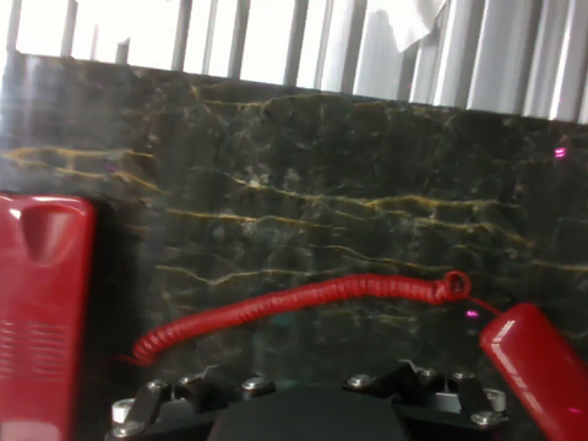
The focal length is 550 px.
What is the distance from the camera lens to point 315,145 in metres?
0.377

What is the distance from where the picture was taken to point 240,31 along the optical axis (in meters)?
0.369

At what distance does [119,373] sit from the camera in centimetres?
38.5

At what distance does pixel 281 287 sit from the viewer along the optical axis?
38.5cm

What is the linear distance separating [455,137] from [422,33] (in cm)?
7.5

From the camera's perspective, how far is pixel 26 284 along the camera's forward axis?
1.128 feet

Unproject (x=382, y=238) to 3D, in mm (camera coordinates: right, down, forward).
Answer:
(62, 12, 385)

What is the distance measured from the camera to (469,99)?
38.0 centimetres

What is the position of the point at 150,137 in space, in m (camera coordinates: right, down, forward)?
(-0.095, -0.055, 0.372)

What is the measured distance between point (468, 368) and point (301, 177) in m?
0.183

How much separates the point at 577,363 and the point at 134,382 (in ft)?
0.997

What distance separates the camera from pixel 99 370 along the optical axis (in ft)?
1.261

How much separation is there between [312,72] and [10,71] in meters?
0.195

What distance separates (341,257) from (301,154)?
7.6 cm

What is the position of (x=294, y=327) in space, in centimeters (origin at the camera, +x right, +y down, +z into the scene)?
(0.1, 7.5, 38.8)

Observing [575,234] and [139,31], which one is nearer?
[139,31]

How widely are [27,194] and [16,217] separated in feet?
0.109

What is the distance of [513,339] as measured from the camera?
1.199 ft

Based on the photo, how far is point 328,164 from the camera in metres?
0.379
